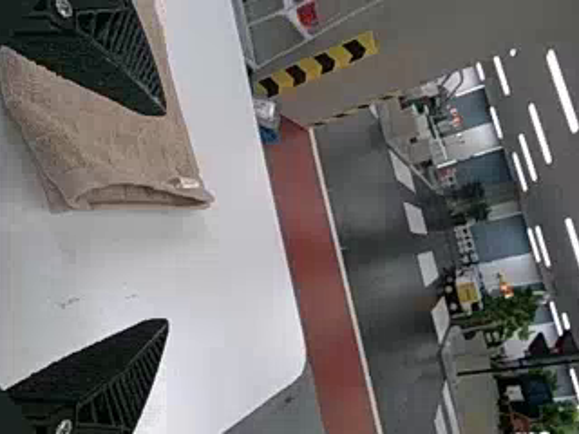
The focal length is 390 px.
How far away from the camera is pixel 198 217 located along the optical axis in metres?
0.419

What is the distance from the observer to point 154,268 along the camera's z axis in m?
0.350

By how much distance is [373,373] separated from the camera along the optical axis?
3.094 metres

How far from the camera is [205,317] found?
38.7 centimetres

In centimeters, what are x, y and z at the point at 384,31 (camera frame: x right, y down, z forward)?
(52.7, -102.6, 212.0)

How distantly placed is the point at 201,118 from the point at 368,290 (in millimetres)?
3281

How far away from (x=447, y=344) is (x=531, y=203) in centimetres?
692.1

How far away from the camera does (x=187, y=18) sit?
504 mm

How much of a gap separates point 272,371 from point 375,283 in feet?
11.473

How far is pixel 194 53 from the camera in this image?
49.6cm

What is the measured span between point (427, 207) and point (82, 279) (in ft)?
33.194

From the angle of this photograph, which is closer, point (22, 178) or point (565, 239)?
point (22, 178)

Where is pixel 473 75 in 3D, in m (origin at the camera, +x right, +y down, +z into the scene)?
(5.677, -4.397, 11.611)

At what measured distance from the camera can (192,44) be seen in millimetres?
499

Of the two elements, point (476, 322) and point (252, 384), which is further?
point (476, 322)

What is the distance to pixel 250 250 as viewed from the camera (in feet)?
1.599

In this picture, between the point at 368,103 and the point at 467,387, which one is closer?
the point at 368,103

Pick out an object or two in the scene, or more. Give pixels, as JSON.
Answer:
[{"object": "shiny metal screw", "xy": [64, 8]}]
